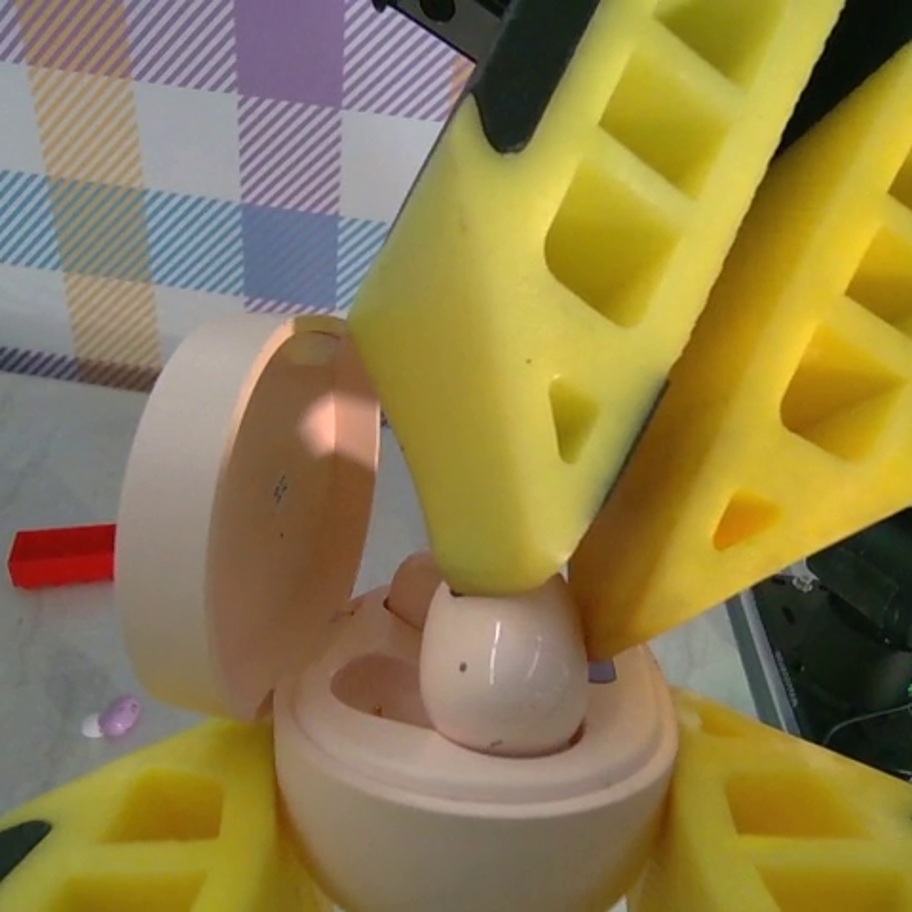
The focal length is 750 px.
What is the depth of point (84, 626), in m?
0.440
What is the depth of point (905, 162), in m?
0.072
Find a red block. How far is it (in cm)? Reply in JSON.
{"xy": [59, 553], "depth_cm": 45.5}
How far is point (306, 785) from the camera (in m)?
0.068
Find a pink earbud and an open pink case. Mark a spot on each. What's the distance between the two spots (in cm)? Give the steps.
Pink earbud: at (502, 669), depth ≈ 6.5 cm
Open pink case: at (466, 798), depth ≈ 6.3 cm
Offset in the image plane ≈ 1.1 cm
Depth offset = 6.5 − 6.3 = 0.2 cm
Total distance = √(offset in the image plane² + depth offset²) = √(1.1² + 0.2²) = 1.1 cm
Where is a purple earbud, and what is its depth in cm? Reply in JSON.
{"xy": [113, 715], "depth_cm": 37.5}
